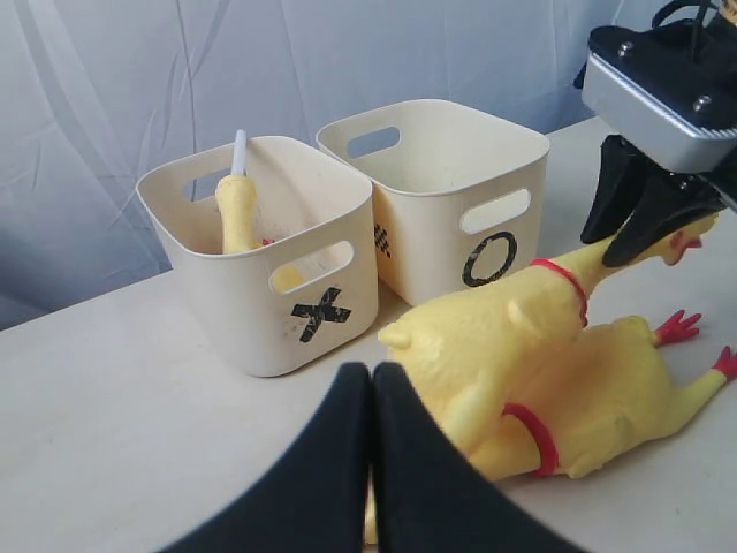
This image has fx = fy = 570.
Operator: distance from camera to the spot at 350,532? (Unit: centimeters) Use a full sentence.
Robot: The camera sees the spot at 350,532 at a depth of 6.1 cm.
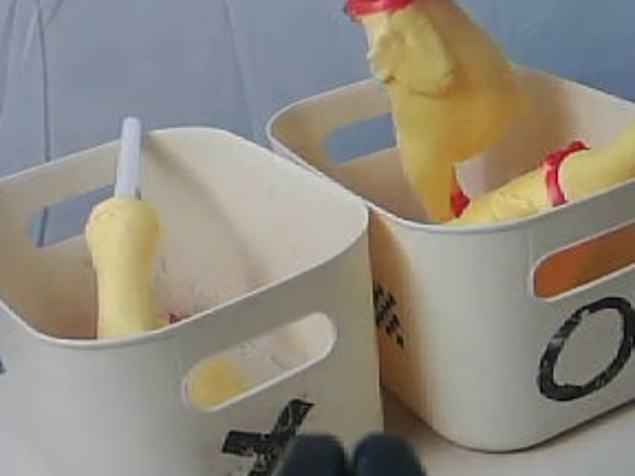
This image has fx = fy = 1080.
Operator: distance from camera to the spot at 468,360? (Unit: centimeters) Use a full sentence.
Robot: The camera sees the spot at 468,360 at a depth of 55.7 cm.
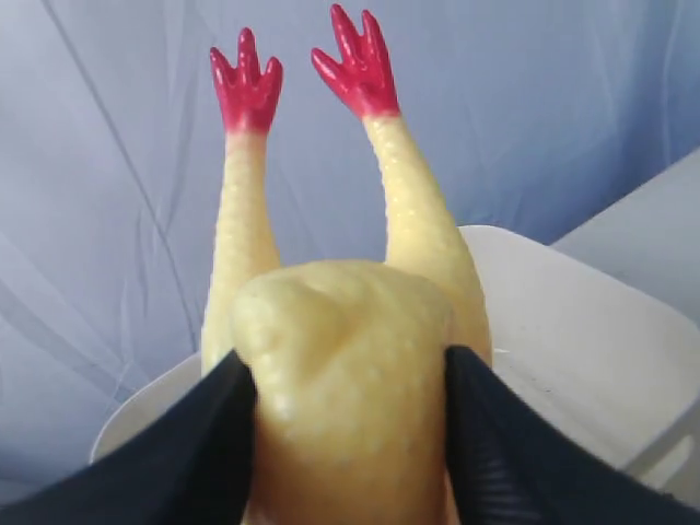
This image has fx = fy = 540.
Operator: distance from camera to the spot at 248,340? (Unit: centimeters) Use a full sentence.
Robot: The camera sees the spot at 248,340 at a depth of 10.0 cm.
